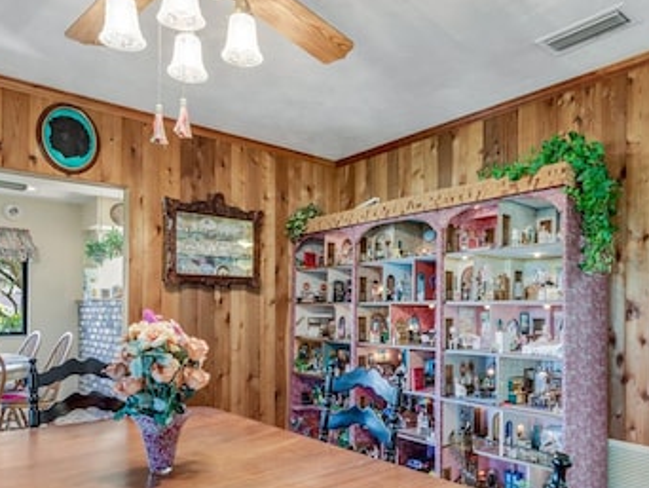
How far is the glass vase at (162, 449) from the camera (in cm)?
158.4
